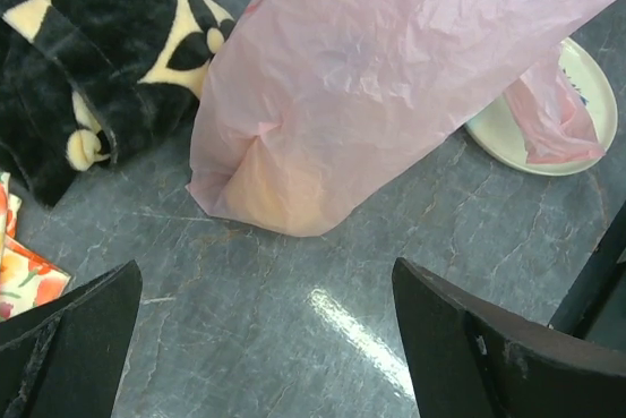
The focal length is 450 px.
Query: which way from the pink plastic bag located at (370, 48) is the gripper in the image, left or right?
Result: left
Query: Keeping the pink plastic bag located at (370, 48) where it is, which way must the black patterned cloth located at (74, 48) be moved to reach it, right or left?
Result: right
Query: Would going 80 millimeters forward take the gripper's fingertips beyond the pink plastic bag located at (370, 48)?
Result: nope
